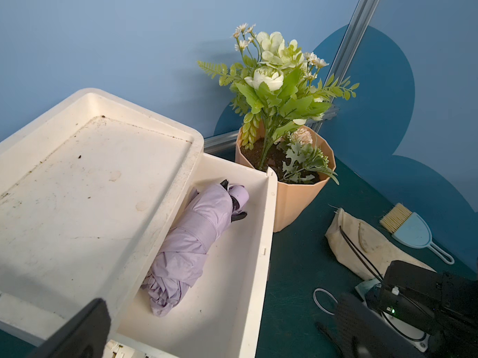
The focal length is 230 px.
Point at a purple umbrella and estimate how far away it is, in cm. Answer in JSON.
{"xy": [192, 241], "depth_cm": 25.4}
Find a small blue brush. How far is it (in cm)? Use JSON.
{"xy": [412, 230], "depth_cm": 58.8}
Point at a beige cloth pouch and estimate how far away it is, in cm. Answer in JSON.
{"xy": [358, 244], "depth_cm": 52.6}
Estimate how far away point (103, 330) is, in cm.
8.9
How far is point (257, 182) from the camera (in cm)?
34.5
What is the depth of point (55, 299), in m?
0.186
